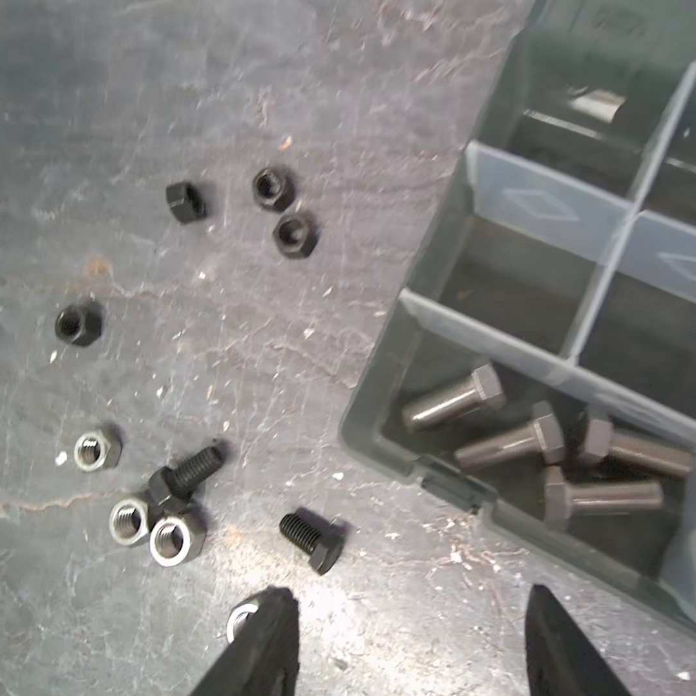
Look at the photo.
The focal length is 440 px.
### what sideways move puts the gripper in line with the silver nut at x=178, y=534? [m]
left 0.127 m

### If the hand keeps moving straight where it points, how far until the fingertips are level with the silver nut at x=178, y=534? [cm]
11.6 cm

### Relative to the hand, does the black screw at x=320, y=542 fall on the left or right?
left

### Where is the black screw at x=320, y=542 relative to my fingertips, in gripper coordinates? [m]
left 0.042 m / down 0.077 m / forward 0.093 m

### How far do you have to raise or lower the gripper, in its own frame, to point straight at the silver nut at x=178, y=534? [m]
down 0.096 m

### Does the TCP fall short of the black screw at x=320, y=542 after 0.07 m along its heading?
yes

